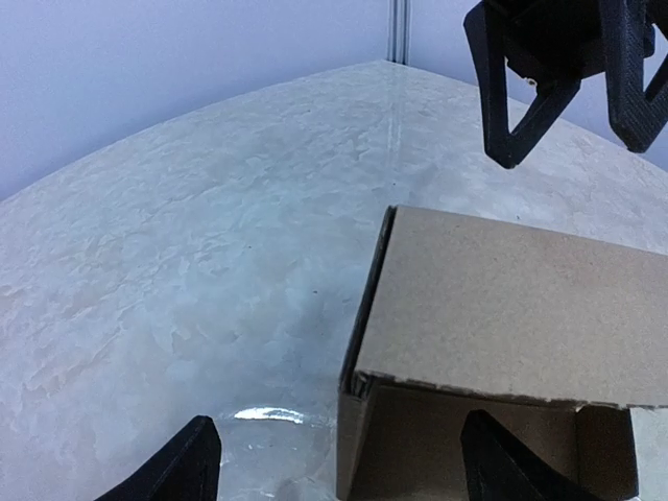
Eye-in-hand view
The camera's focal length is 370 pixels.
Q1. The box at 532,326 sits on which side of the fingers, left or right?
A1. right

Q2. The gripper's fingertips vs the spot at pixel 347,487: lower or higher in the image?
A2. higher

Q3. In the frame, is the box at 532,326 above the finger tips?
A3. yes

